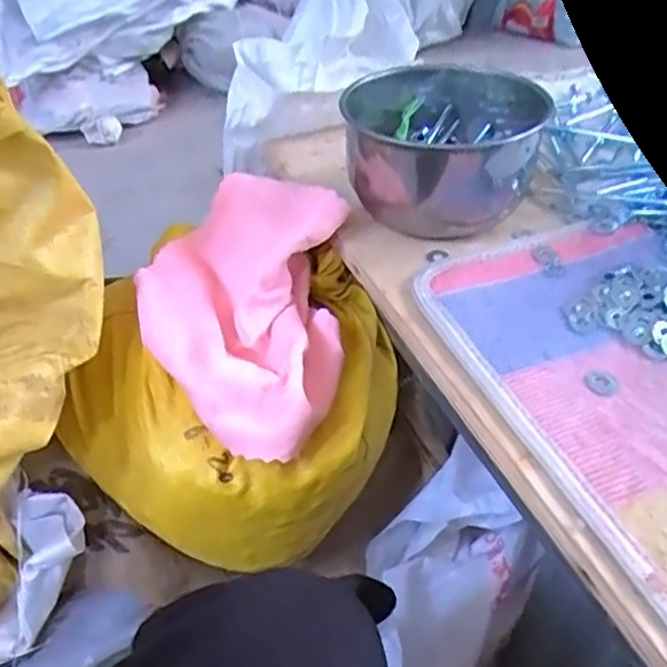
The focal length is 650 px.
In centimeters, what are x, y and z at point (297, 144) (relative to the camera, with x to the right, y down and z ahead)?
(-3.9, -20.6, 71.0)

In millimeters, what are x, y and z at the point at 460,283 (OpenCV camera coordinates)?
(96, -38, 493)

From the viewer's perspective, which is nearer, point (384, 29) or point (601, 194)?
point (601, 194)

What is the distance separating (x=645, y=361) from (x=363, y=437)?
21.1cm

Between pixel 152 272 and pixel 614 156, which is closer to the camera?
pixel 152 272

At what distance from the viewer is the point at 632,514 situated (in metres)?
0.339

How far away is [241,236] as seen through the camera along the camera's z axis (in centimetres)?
59.5

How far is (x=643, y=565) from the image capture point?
315mm

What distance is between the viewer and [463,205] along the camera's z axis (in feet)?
1.786

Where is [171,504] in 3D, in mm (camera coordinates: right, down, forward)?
(-122, 129, 490)

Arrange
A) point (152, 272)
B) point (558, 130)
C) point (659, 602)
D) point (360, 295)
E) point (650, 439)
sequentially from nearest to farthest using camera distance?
point (659, 602) → point (650, 439) → point (152, 272) → point (360, 295) → point (558, 130)

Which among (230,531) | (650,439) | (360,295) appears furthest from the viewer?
(360,295)

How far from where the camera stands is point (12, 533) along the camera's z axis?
1.705ft

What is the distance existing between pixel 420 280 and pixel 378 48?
1.418ft

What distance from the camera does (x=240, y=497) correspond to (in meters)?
0.483

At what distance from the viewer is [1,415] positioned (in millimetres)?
424

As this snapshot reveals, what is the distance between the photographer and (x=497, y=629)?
1.998 ft

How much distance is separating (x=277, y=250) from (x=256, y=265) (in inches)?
0.96

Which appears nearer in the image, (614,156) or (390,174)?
(390,174)

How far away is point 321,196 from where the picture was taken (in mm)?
530

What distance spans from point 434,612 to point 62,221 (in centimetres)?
47.2

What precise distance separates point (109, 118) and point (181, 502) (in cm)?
238.6

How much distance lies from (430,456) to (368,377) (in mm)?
127
